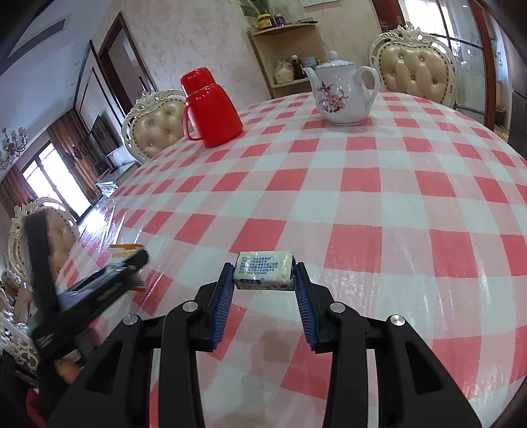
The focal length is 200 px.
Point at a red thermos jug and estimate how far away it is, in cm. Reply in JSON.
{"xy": [210, 109], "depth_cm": 47.2}
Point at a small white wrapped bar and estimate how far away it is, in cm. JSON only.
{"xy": [263, 265], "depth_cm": 11.2}
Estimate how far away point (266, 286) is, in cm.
10.8
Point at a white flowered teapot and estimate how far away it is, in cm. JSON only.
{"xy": [342, 95], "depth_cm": 32.8}
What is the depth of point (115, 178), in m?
2.475
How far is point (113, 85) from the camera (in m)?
1.561
